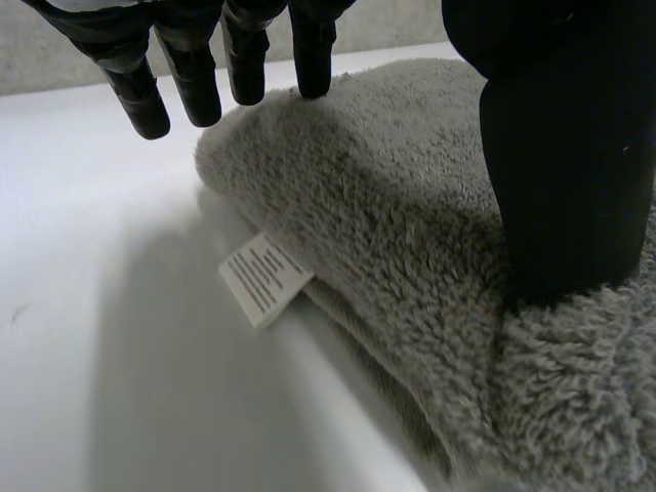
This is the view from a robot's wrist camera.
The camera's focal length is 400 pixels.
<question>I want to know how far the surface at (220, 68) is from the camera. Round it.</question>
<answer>61 centimetres</answer>
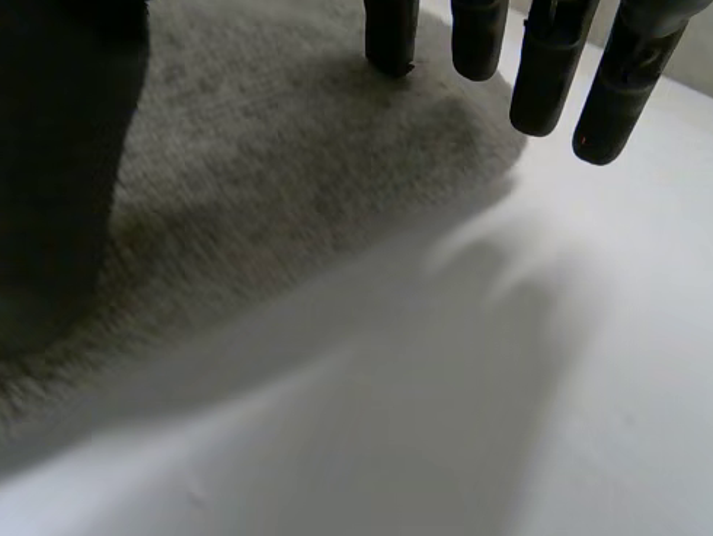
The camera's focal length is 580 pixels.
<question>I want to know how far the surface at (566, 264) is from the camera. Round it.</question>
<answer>34 centimetres</answer>
